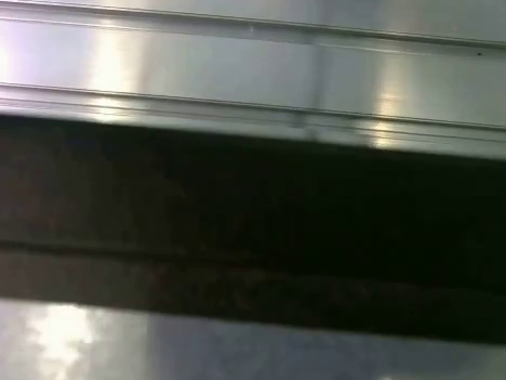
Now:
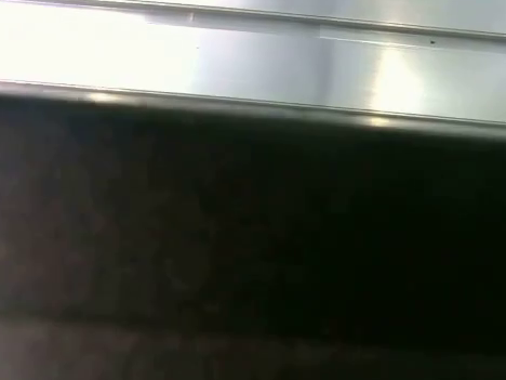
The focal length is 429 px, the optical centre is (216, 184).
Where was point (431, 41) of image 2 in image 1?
[476, 53]
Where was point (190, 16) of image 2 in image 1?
[251, 29]
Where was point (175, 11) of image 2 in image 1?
[237, 25]
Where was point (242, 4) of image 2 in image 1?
[301, 19]
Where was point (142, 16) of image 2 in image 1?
[206, 30]
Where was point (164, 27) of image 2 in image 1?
[227, 40]
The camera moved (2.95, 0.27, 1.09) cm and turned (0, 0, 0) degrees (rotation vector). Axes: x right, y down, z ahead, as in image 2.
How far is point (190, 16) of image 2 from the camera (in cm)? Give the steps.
Match in image 1: (251, 29)
Lens distortion: small
Without the rotation = (251, 29) rotated by (0, 0, 0) degrees = (251, 29)
Parallax in x = 251 − 190 = 61 px
Pixels from centre = 251 − 216 = 35 px
Depth = (focal length × move right − pixels from centre × move ahead) / parallax = (429 × 2.95 − 35 × 1.09) / 61 = (1265.55 − 38.15) / 61 = 1227.4 / 61 = 20.1 cm
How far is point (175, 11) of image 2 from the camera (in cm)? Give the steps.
Match in image 1: (237, 25)
Lens distortion: small
Without the rotation = (237, 25) rotated by (0, 0, 0) degrees = (237, 25)
Parallax in x = 237 − 175 = 62 px
Pixels from centre = 237 − 216 = 21 px
Depth = (focal length × move right − pixels from centre × move ahead) / parallax = (429 × 2.95 − 21 × 1.09) / 62 = (1265.55 − 22.89) / 62 = 1242.66 / 62 = 20.0 cm
